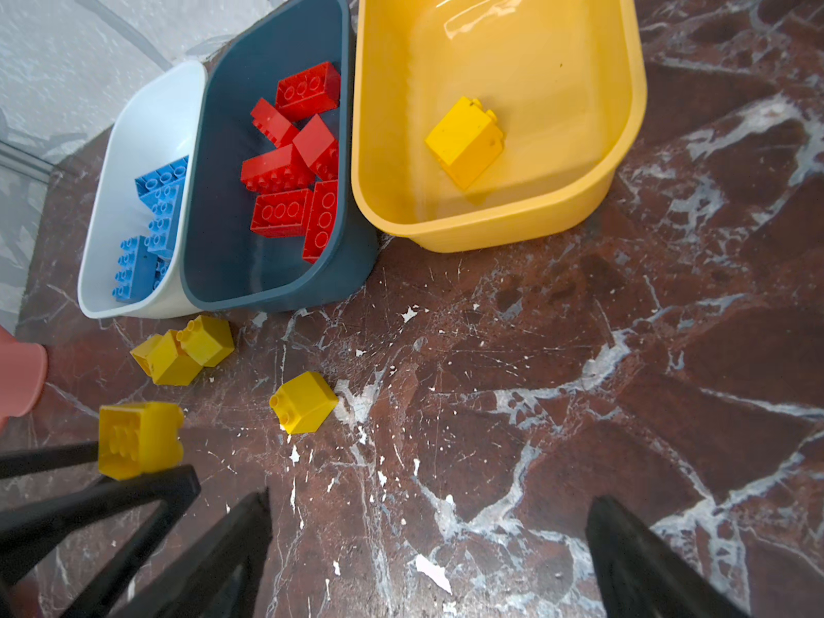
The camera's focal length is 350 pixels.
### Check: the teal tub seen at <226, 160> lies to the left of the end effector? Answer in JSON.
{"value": true}

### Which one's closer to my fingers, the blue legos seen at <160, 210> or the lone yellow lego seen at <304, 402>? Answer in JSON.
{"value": "lone yellow lego"}

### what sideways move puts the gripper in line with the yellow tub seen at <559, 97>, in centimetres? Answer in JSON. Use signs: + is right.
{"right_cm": 9.3}

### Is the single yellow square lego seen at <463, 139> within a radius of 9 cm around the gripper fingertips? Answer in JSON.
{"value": false}

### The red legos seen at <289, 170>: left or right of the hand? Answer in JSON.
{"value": "left"}

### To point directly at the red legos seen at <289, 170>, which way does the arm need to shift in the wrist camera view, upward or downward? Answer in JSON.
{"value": "up"}

